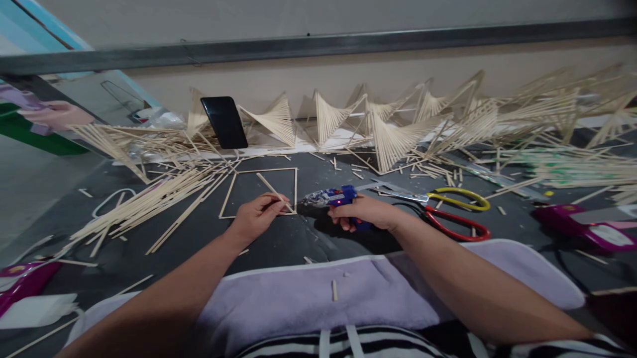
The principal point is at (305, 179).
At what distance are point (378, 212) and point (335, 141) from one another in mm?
346

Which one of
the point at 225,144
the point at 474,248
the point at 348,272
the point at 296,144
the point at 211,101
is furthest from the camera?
the point at 296,144

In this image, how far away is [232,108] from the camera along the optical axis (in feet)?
1.256

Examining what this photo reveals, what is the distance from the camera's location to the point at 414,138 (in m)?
0.349

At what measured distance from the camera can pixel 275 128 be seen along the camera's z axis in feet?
1.454

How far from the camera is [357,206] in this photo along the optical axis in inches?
9.67

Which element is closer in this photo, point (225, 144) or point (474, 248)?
point (474, 248)

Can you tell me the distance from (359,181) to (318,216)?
155mm

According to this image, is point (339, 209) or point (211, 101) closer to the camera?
point (339, 209)

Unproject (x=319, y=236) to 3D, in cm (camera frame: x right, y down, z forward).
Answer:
(2.7, 14.4, 29.8)

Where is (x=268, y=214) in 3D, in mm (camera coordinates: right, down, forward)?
(-64, 81, 267)

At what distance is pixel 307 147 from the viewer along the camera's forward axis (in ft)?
1.588

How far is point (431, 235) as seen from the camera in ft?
0.716

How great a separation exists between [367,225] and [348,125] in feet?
1.506

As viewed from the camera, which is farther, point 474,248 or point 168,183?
point 168,183

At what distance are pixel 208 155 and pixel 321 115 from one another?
35.9 centimetres

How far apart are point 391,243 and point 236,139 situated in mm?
477

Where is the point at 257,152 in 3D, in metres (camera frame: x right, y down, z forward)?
(-0.146, -0.108, 0.477)

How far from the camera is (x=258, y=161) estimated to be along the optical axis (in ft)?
1.488

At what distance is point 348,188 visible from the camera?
26.0 cm

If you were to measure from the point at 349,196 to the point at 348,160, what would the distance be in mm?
215

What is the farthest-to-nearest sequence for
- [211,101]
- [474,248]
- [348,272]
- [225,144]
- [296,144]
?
[296,144]
[225,144]
[211,101]
[474,248]
[348,272]

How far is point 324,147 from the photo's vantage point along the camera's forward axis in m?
0.477
